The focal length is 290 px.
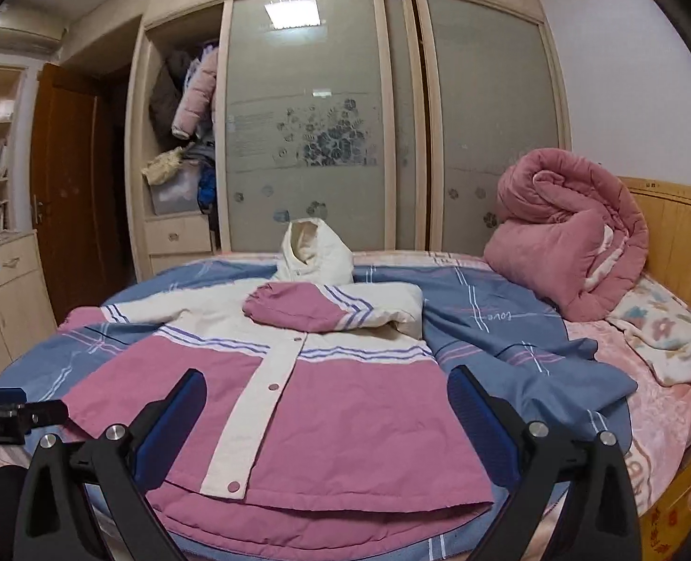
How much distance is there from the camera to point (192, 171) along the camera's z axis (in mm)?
1244

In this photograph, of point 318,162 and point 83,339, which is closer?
point 83,339

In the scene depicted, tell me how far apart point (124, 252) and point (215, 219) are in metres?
1.594

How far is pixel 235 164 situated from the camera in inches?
46.55

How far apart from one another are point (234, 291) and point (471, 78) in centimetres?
136.5

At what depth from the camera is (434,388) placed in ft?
1.189

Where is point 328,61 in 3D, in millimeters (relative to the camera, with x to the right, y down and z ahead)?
(-61, -988, 1034)

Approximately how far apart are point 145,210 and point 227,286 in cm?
109.6

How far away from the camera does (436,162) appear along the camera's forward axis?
1.173 meters

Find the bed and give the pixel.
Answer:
(654, 404)

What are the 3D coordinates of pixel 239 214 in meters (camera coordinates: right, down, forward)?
(-0.485, -0.306, 1.257)

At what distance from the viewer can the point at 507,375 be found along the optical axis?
382mm

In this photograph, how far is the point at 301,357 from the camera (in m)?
0.462

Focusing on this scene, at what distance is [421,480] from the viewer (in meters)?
0.229

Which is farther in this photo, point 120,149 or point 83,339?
point 120,149

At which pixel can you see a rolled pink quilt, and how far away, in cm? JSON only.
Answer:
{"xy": [569, 244], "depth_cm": 64.0}

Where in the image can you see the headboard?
(672, 235)

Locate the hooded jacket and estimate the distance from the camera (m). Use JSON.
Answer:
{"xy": [333, 418], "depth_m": 0.312}

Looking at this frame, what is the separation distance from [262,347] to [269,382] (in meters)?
0.111

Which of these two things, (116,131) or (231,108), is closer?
(231,108)

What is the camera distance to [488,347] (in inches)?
18.24
